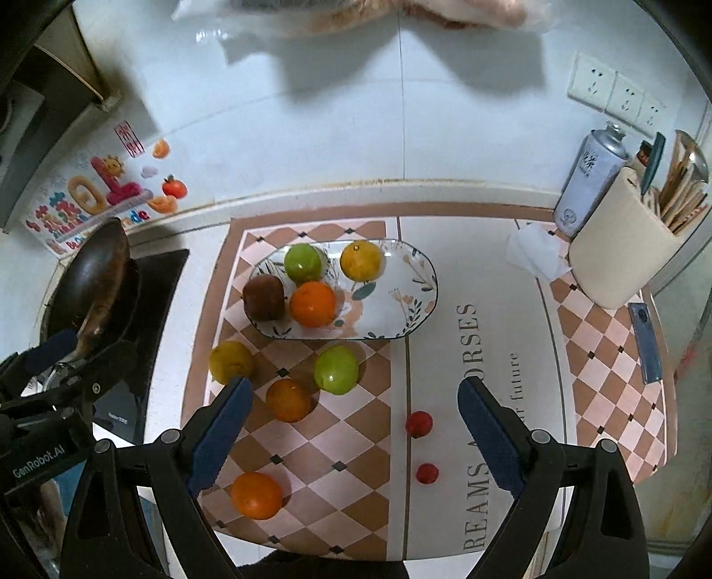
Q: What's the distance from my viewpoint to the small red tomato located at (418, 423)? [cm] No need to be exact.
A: 29 centimeters
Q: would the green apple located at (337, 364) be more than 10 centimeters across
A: no
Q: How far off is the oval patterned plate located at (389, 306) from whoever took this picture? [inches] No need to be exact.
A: 15 inches
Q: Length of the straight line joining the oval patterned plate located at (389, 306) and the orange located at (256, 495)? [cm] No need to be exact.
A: 30 centimeters
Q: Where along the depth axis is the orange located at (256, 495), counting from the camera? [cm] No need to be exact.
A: 24 centimeters
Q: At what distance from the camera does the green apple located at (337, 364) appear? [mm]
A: 305 millimeters
